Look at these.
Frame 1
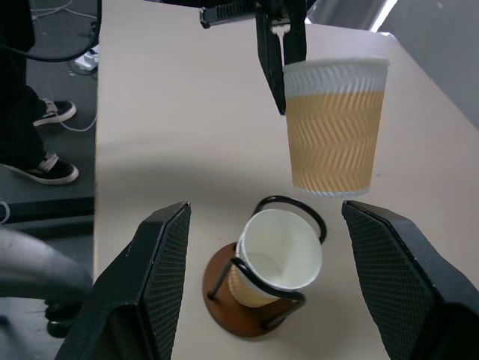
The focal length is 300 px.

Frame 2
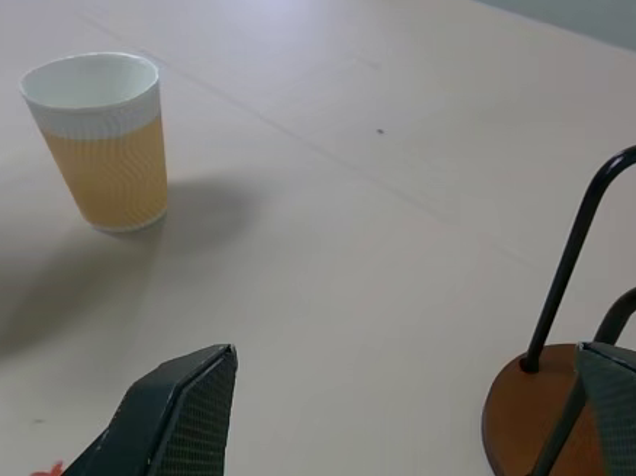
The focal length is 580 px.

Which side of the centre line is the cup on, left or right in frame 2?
Left.
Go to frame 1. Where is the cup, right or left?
Right.
